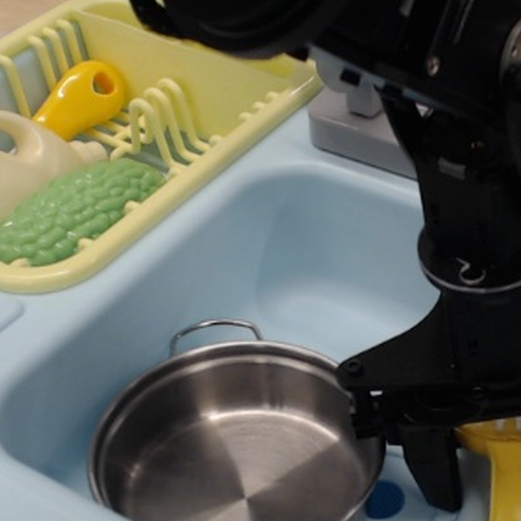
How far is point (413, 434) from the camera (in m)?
0.338
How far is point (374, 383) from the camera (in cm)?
33.1
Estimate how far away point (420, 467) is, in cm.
35.0
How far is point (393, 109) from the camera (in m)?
0.274
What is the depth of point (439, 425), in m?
0.339
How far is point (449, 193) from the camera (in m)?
0.279
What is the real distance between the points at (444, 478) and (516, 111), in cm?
14.8
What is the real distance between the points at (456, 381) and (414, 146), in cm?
8.0
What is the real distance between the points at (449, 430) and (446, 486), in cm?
2.7
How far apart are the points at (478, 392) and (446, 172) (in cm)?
9.3
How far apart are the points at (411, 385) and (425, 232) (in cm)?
5.0
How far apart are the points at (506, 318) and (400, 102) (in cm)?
7.0
